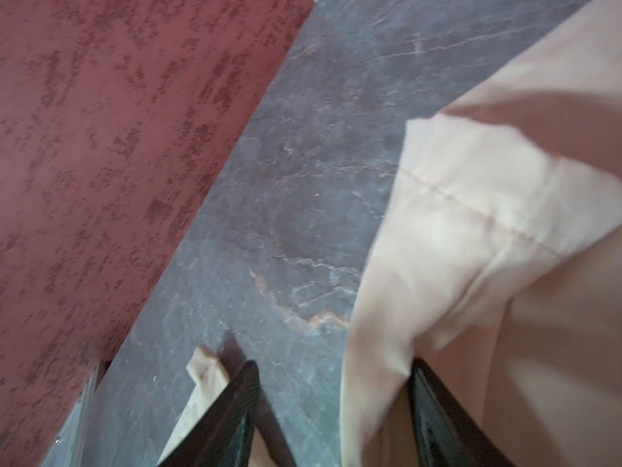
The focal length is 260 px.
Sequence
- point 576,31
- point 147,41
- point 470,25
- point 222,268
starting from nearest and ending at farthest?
point 576,31
point 470,25
point 222,268
point 147,41

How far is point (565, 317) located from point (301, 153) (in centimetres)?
21.4

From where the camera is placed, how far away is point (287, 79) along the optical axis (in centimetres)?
33.7

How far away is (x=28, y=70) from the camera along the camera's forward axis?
12.61 inches

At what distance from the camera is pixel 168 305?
36.5 cm

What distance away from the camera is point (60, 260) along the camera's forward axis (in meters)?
0.423

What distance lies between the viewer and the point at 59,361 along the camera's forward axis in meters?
0.496

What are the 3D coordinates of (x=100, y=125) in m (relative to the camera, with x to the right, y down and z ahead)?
(-0.279, -0.136, 0.369)

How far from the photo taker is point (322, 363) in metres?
0.153

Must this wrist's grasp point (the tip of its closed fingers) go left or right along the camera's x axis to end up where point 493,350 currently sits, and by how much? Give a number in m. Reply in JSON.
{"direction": "right", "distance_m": 0.063}

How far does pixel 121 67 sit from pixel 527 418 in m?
0.488

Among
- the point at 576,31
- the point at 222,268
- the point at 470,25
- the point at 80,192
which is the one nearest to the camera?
the point at 576,31

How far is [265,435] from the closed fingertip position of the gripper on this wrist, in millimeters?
104

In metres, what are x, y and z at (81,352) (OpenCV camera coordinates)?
(-0.408, 0.200, 0.507)

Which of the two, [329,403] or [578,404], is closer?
[578,404]

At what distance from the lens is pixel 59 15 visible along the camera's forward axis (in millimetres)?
310

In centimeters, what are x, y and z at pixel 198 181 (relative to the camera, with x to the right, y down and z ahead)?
(-18.7, -8.2, 45.7)

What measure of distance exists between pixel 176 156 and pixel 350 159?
33.8cm

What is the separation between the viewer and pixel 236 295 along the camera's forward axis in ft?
0.811

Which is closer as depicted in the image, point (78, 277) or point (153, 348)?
point (153, 348)

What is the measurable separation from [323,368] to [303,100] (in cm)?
24.7

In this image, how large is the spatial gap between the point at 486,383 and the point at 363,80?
213mm

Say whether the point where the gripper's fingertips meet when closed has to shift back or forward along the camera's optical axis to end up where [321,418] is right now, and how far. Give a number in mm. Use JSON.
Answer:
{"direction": "forward", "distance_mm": 47}

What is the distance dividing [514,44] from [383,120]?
8.0cm

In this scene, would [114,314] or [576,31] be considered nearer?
[576,31]

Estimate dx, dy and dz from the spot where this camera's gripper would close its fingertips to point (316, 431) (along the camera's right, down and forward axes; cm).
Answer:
(-0.3, 5.0, 4.6)

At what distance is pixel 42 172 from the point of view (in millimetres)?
367
